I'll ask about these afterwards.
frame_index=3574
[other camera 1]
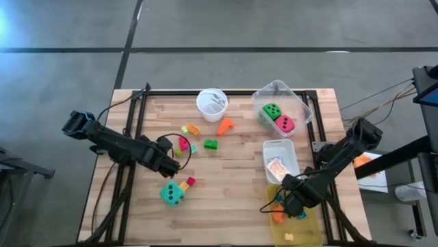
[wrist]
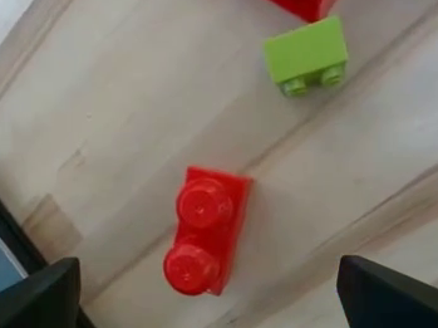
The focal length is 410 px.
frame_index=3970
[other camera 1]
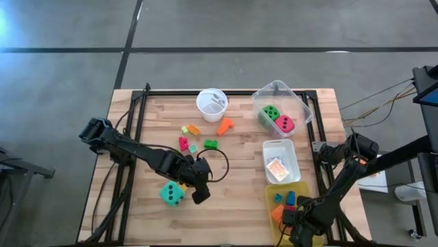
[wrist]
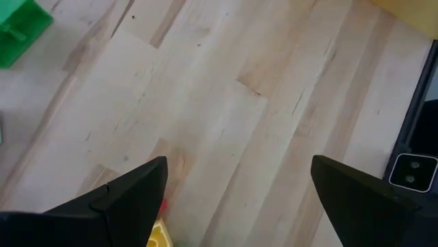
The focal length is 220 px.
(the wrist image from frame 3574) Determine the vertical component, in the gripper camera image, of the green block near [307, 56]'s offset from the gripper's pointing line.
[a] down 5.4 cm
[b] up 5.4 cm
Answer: [b] up 5.4 cm
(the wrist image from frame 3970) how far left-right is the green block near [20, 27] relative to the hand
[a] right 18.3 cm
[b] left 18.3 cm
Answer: [b] left 18.3 cm
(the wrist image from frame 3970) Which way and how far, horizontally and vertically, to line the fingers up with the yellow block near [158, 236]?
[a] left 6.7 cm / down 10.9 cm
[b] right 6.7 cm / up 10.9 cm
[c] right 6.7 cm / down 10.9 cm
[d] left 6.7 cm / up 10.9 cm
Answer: [a] left 6.7 cm / down 10.9 cm
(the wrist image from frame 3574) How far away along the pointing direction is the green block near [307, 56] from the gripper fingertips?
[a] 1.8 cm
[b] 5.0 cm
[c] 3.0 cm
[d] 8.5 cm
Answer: [d] 8.5 cm
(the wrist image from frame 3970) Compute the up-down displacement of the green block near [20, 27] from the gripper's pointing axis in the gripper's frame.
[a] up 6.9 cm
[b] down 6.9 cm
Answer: [a] up 6.9 cm
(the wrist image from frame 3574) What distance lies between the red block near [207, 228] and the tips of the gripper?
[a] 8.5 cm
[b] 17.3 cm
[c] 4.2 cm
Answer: [a] 8.5 cm
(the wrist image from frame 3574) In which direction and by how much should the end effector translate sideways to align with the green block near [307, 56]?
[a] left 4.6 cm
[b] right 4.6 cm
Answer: [b] right 4.6 cm
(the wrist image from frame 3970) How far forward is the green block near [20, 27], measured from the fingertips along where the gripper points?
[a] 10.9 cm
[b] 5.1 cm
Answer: [a] 10.9 cm
